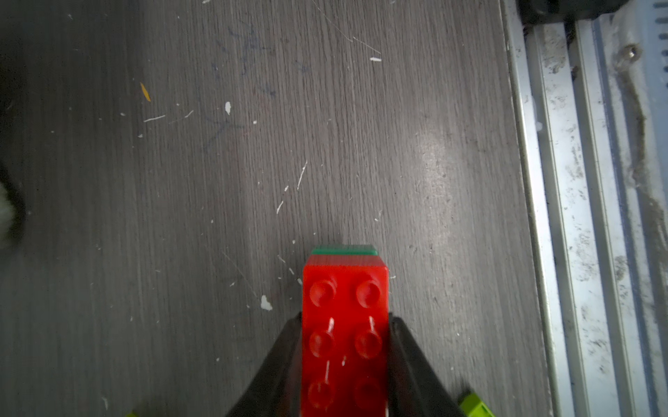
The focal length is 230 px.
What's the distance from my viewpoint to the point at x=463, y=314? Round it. about 16cm
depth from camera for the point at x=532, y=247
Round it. about 17cm
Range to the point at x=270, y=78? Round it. about 18cm
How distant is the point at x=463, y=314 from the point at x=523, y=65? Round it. about 18cm
